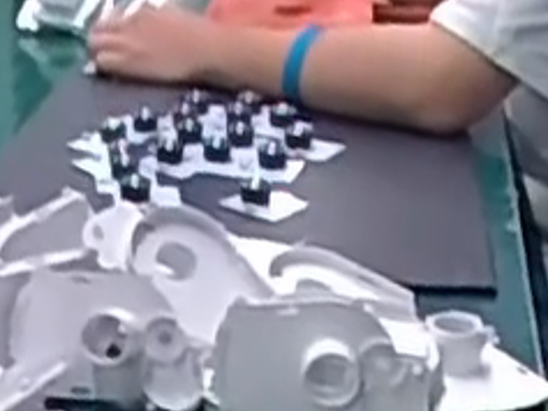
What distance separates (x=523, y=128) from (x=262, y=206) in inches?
13.20

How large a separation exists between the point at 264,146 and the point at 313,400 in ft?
1.315

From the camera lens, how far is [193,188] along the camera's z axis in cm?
103.2

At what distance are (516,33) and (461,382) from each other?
41.7 cm

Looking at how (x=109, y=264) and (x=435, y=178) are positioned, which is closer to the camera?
(x=109, y=264)

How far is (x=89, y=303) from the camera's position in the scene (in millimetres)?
715

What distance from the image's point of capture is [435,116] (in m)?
1.234

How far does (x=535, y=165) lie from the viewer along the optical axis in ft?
4.336

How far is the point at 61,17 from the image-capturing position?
4.555ft

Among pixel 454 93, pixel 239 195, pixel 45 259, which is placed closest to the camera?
pixel 45 259

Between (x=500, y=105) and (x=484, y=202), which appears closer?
(x=484, y=202)

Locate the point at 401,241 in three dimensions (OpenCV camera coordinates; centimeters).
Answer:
(8.7, 2.5, 101.5)

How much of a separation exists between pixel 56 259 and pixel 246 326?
11.9cm

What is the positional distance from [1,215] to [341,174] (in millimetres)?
316

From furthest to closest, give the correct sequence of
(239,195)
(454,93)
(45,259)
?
(454,93) → (239,195) → (45,259)

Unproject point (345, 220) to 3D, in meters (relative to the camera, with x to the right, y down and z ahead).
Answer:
(0.049, 0.010, 1.024)

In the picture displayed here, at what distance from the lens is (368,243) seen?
1026 mm

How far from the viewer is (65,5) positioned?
4.527 ft

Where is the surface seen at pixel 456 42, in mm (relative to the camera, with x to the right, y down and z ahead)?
(134, -121, 1100)

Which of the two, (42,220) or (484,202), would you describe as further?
(484,202)

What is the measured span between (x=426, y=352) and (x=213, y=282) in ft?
0.379

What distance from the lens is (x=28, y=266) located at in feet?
2.407

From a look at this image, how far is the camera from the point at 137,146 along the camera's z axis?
1.044 m
